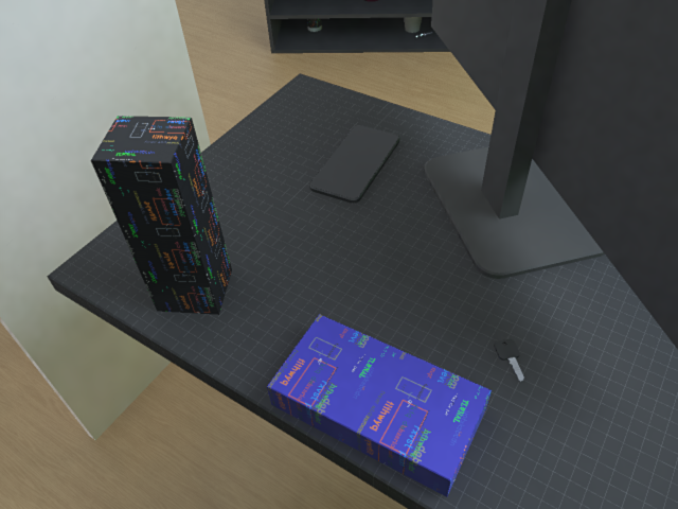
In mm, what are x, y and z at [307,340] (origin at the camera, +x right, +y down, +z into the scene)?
(-31, 85, 584)

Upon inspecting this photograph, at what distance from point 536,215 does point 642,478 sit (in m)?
0.321

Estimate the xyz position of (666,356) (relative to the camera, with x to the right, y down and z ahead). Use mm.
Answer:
(329, 103, 597)

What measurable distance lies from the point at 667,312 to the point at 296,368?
0.328m

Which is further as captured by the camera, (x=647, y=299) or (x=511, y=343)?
(x=511, y=343)

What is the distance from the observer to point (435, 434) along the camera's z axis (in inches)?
20.20

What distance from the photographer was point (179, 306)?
652 millimetres

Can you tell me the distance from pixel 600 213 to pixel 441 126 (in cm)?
35.9

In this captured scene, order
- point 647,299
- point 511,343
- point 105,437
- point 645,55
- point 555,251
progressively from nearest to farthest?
point 645,55, point 647,299, point 511,343, point 555,251, point 105,437

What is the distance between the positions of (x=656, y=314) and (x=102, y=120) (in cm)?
90.2

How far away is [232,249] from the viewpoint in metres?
0.722

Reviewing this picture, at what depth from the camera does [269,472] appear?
128.4 cm

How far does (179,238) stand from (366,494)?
2.876 feet

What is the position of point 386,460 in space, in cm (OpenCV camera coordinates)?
(4.2, 18.3, 52.6)

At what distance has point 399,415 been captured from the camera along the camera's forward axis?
52.7cm

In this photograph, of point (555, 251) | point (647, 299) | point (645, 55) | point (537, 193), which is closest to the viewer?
point (645, 55)

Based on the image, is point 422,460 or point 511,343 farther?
point 511,343

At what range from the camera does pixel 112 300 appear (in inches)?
26.62

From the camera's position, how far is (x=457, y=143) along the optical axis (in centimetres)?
84.4

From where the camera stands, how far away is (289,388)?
21.62 inches

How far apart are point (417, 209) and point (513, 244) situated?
0.129 meters

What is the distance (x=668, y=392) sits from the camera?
22.45 inches
